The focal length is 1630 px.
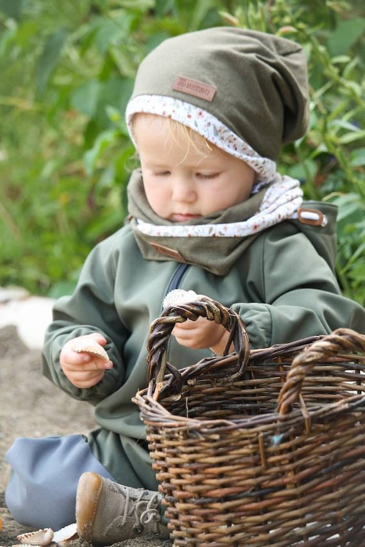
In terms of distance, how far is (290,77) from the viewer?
151 inches

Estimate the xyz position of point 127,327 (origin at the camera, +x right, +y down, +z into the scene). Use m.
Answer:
(-0.14, 0.14, 4.11)

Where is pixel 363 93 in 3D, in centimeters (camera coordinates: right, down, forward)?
(56, -56, 505)

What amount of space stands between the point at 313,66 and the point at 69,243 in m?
3.34

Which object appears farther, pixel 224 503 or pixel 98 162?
pixel 98 162

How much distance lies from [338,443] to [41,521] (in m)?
1.33

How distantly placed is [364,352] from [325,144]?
2.04m

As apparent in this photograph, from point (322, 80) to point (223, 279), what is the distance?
226cm

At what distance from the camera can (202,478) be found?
2627 millimetres

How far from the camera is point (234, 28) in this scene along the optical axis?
4090mm

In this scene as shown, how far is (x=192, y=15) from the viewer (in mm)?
6199

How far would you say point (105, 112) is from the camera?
664 centimetres

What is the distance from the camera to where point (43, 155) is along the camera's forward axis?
31.6 ft

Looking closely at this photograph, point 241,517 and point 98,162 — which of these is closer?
point 241,517

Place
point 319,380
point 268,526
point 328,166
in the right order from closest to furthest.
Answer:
1. point 268,526
2. point 319,380
3. point 328,166

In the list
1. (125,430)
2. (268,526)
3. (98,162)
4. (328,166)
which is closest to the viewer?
(268,526)

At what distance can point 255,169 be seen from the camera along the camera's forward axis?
3879 millimetres

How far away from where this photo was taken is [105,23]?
632 centimetres

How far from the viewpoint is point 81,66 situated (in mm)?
7695

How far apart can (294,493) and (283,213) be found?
4.36 feet

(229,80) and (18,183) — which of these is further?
(18,183)

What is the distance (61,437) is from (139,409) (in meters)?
0.27

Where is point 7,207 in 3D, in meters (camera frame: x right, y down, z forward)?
(-0.99, -0.37, 9.21)
